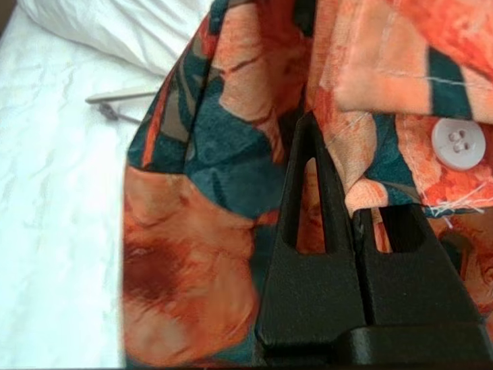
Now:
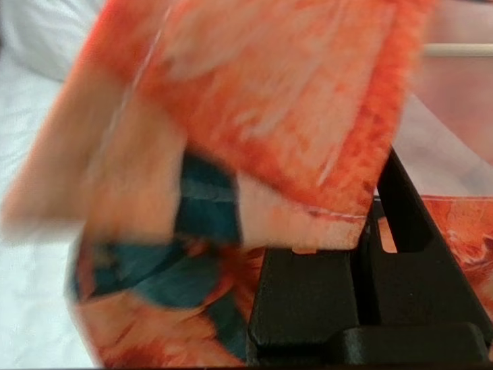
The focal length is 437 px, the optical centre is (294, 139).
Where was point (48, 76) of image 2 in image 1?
[58, 35]
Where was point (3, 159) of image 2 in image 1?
[14, 108]
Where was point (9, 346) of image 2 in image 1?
[17, 267]
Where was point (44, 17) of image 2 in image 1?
out of view
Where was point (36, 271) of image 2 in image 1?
[42, 206]
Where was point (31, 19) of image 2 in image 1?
out of view
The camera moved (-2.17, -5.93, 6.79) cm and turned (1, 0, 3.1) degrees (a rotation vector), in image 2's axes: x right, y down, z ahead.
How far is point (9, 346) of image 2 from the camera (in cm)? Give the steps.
Same point in image 1: (17, 267)
Lens distortion: small
Without the rotation = (17, 267) rotated by (-1, 0, -3.1) degrees = (23, 290)
Disparity in y = 290 - 346 = -56 px
Pixels from centre = 290 - 139 = 151 px
Depth = (focal length * move down - pixels from centre * move ahead) / disparity = (437 * (-5.93) - 151 * 6.79) / (-56) = (-2591.41 - 1025.29) / (-56) = -3616.7 / (-56) = 64.6 cm
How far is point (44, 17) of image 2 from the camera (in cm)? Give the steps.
Same point in image 1: out of view, so can't triangulate
Estimated depth ~ 92.8 cm
